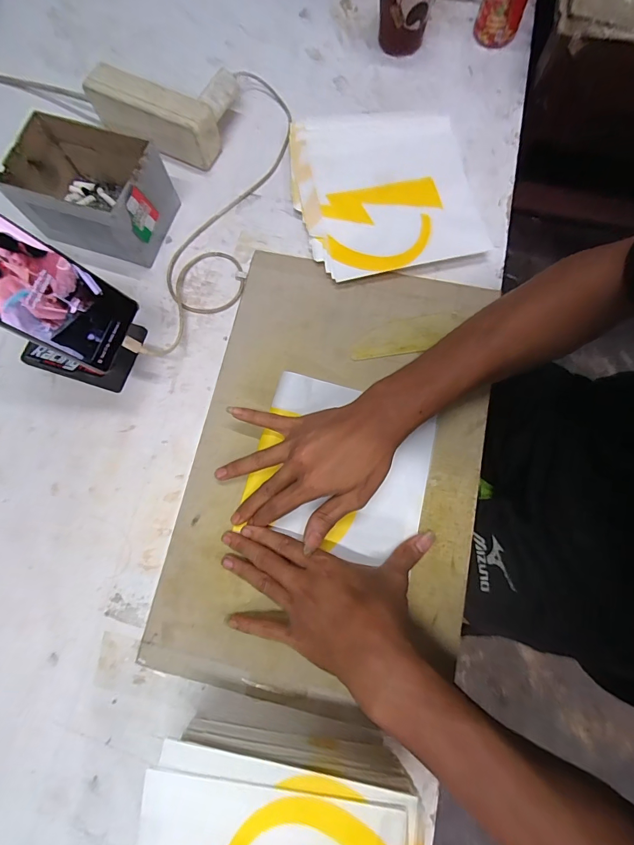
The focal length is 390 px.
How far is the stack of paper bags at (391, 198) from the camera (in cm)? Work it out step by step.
Endpoints: (295, 206), (464, 171)
Physical size ≈ 20.1 cm
Size in the image = sqrt((464 - 295)^2 + (206 - 171)^2) = 173 px
Depth = focal length * physical size / size in the image = 390 * 20.1 / 173 = 45.3 cm
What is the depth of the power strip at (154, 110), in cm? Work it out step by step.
Endpoints: (82, 89), (221, 139)
Physical size ≈ 17.8 cm
Size in the image = sqrt((221 - 82)^2 + (139 - 89)^2) = 148 px
Depth = focal length * physical size / size in the image = 390 * 17.8 / 148 = 46.9 cm
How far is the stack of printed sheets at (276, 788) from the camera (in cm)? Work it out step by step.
Endpoints: (142, 795), (416, 797)
Physical size ≈ 19.8 cm
Size in the image = sqrt((416 - 142)^2 + (797 - 795)^2) = 274 px
Depth = focal length * physical size / size in the image = 390 * 19.8 / 274 = 28.2 cm
